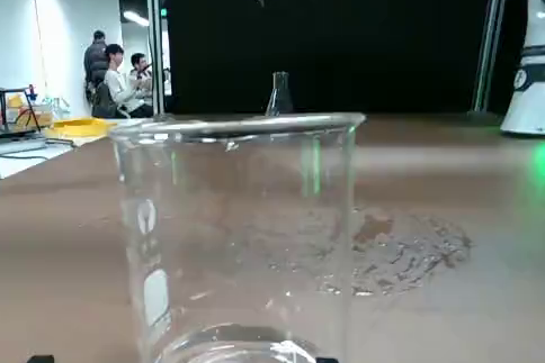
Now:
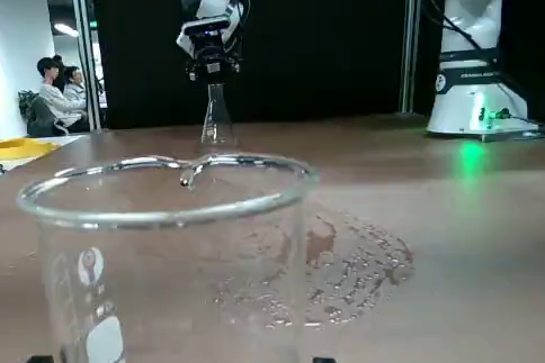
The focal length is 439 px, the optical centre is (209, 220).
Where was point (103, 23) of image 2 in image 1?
[172, 10]
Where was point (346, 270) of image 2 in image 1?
[401, 251]
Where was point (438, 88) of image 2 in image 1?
[517, 84]
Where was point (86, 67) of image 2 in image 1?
[154, 54]
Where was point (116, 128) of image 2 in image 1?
[179, 113]
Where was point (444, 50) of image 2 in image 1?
[530, 43]
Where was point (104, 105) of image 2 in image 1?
[168, 91]
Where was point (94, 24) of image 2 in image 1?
[164, 12]
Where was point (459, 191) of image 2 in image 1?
[530, 188]
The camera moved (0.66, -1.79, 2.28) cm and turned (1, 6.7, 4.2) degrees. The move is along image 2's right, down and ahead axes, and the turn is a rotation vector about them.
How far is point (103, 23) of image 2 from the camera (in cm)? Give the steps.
Same point in image 1: (172, 10)
Lens distortion: small
Corrected for the turn = (172, 10) rotated by (-1, -6.7, -4.2) degrees = (105, 21)
Parallax in x = 105 - 103 = 2 px, too small to triangulate
Depth by eye: about 151.7 cm
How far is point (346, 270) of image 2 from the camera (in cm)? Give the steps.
Same point in image 1: (401, 251)
Lens distortion: small
Corrected for the turn = (401, 251) rotated by (-1, -6.7, -4.2) degrees = (345, 245)
Parallax in y = 245 - 270 = -25 px
Pixels from centre = 245 - 220 = 25 px
Depth = (focal length * move down - pixels from centre * move ahead) / parallax = (439 * (-1.79) - 25 * 2.28) / (-25) = (-785.81 - 57) / (-25) = -842.81 / (-25) = 33.7 cm
